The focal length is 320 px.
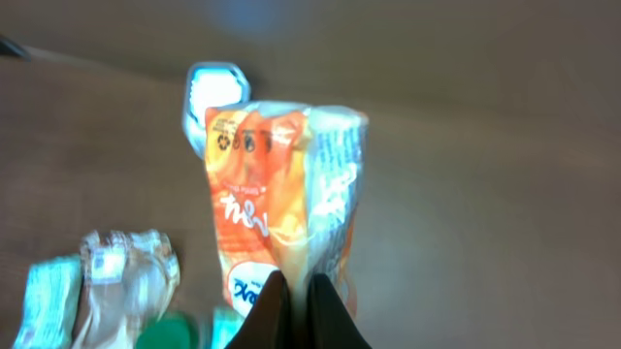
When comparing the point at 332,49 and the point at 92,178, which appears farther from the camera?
the point at 92,178

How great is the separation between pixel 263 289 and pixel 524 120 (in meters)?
0.528

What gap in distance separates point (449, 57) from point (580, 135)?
24.8 cm

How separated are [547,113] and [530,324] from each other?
0.946 feet

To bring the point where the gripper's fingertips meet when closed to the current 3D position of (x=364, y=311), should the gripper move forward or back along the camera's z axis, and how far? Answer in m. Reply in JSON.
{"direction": "forward", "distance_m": 0.323}

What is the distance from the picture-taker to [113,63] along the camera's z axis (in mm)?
658

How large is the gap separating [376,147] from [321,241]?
0.459 m

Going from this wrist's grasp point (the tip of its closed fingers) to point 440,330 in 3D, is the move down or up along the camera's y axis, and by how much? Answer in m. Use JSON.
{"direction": "down", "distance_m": 0.167}

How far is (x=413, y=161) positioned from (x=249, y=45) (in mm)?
319

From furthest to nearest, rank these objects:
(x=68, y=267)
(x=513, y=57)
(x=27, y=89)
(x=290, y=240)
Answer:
1. (x=27, y=89)
2. (x=68, y=267)
3. (x=513, y=57)
4. (x=290, y=240)

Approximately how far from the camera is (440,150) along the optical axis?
51.4 centimetres

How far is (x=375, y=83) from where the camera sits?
0.489 metres

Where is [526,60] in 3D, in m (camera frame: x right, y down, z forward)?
(0.269, -0.138, 0.383)

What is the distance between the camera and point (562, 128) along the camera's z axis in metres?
0.463

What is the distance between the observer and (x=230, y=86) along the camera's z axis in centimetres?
50.0

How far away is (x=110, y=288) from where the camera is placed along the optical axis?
428mm

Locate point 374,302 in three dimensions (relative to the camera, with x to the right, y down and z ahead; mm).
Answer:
(89, 175, 422)

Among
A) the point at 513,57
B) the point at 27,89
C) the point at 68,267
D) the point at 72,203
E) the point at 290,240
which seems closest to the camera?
the point at 290,240

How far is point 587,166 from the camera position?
0.483 meters

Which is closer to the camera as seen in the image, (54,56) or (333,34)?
(333,34)

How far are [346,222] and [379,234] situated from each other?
1.279 feet

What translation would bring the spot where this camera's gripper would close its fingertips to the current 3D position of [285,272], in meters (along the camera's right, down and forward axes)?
(-0.006, -0.009, -0.013)

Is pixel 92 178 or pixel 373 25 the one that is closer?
pixel 373 25

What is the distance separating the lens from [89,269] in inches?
17.42

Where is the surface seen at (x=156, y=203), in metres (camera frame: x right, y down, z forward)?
(-0.248, 0.049, 0.515)

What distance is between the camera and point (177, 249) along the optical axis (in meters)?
0.477

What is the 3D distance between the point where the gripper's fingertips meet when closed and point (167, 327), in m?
0.331
